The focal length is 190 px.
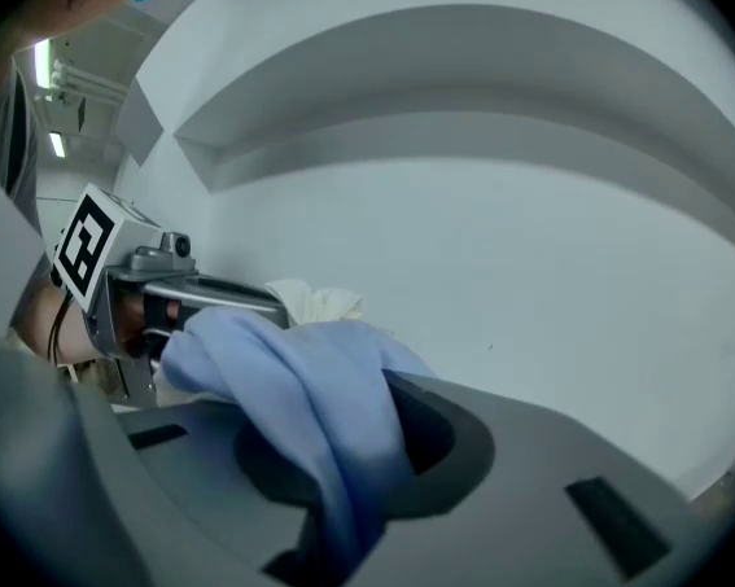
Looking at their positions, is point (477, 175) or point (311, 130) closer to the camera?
point (477, 175)

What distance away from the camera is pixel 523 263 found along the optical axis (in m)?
0.23

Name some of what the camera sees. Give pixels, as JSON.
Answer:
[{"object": "light blue cloth", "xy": [305, 390]}]

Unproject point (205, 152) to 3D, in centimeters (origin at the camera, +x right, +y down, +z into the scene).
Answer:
(-49.7, -41.9, 40.4)

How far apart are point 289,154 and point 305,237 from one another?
195 mm

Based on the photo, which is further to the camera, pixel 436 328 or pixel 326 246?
pixel 326 246

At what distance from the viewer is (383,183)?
0.29 meters

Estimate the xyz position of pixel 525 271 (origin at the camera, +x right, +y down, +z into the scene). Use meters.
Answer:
(0.226, -0.028, 0.234)

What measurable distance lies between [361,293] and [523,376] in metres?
0.30

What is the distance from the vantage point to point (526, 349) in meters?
0.25

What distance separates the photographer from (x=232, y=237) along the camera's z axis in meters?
0.44

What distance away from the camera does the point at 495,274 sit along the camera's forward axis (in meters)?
0.25

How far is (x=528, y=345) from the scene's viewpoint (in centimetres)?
24.5

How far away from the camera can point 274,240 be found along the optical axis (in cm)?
38.5

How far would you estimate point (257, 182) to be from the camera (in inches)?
15.19

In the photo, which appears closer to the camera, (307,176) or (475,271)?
(475,271)

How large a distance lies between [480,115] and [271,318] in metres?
0.39

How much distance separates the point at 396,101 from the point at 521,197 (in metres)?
0.27
